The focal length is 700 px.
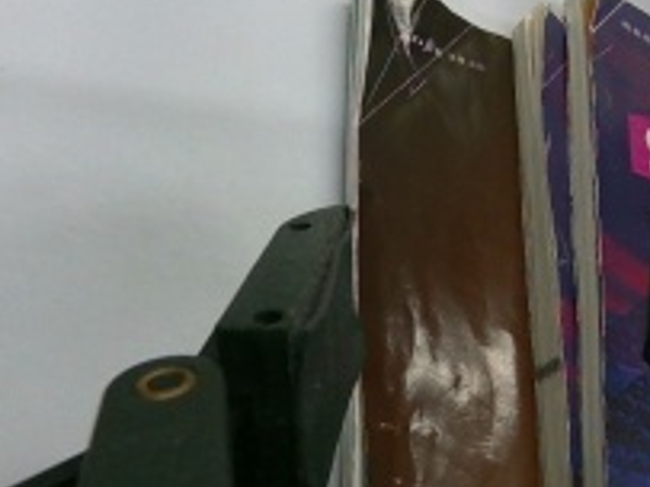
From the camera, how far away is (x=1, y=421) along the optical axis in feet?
0.468

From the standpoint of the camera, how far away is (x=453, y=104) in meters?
0.210

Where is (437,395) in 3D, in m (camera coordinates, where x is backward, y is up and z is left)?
(-0.165, -0.036, -0.027)

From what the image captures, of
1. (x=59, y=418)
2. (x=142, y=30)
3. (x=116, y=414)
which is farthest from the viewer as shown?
(x=142, y=30)

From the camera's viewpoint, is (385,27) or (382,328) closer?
(382,328)

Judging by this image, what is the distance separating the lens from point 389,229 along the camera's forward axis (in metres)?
0.182

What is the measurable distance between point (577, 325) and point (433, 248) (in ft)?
0.140

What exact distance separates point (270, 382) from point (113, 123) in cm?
12.3

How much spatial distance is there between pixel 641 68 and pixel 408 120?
90mm

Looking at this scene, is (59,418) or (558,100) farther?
(558,100)

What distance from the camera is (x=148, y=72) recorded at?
190mm

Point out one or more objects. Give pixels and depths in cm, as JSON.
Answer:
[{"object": "glossy brown-covered book", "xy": [443, 354], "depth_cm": 17.1}]

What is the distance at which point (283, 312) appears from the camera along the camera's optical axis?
76 millimetres

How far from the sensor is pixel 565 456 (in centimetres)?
15.7

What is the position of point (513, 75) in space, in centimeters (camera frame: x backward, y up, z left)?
(-22.7, 5.7, -6.4)

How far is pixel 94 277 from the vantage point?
160 mm

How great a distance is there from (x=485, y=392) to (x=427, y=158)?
68mm

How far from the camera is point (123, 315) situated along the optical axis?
0.519ft
